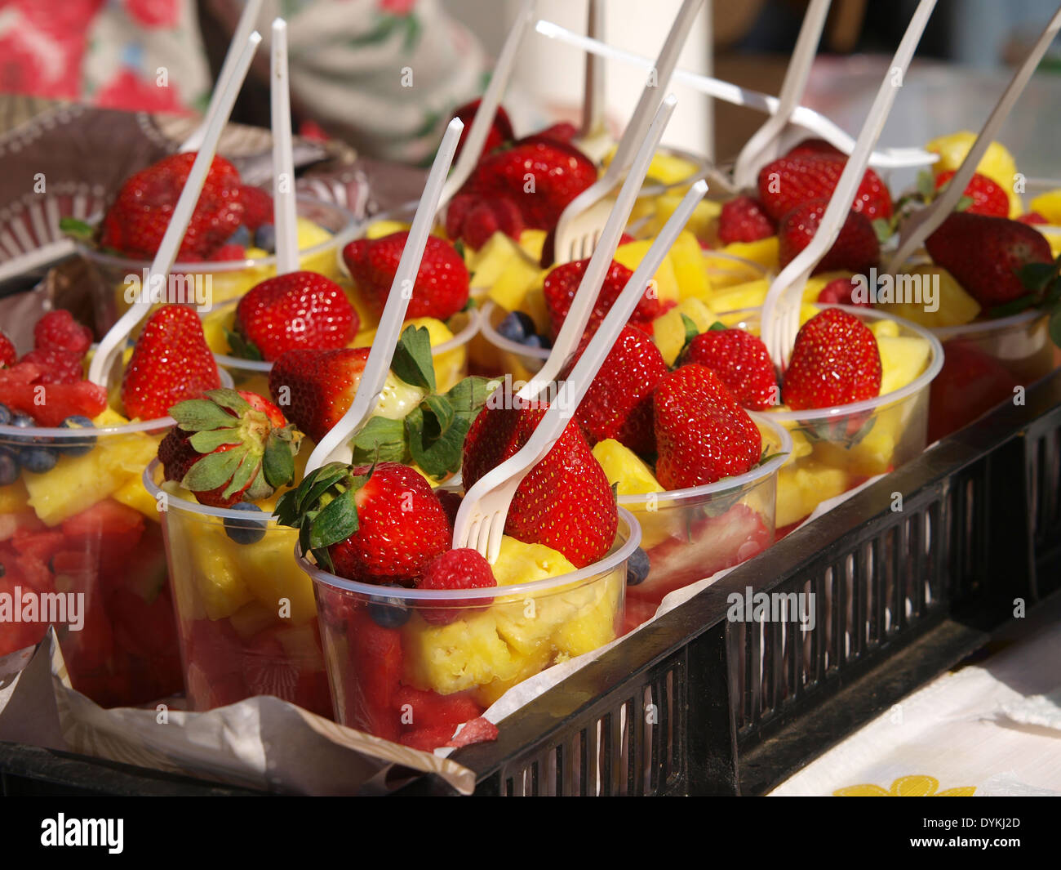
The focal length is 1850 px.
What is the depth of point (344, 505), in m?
0.499
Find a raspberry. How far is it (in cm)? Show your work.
Pixel: (455, 579)
Edges: (424, 619), (480, 555)
Size in pixels = sqrt((480 - 424)**2 + (619 - 555)**2) = 85 px
Physical size ~ 2.3 cm
Depth = focal length * physical size / size in pixels = 1850 * 2.3 / 85 = 50.1 cm
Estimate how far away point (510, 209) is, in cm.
79.3
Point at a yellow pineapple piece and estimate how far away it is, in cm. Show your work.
Pixel: (625, 469)
Edges: (597, 443), (660, 492)
Size in pixels = sqrt((660 - 597)**2 + (492 - 443)**2) = 80 px
Physical size ~ 2.5 cm
Depth = focal length * physical size / size in pixels = 1850 * 2.5 / 80 = 57.8 cm
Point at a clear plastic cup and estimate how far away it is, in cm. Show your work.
Pixel: (459, 642)
Edges: (328, 674), (621, 597)
Size in pixels = sqrt((621 - 328)**2 + (674 - 597)**2) = 303 px
Physical size ~ 8.3 cm
Depth = focal length * physical size / size in pixels = 1850 * 8.3 / 303 = 50.7 cm
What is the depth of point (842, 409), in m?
0.616
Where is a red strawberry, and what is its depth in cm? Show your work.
Pixel: (548, 485)
Edges: (478, 416), (608, 547)
Size in pixels = sqrt((608 - 478)**2 + (547 - 416)**2) = 185 px
Physical size ~ 5.2 cm
Depth = focal length * physical size / size in pixels = 1850 * 5.2 / 185 = 52.0 cm
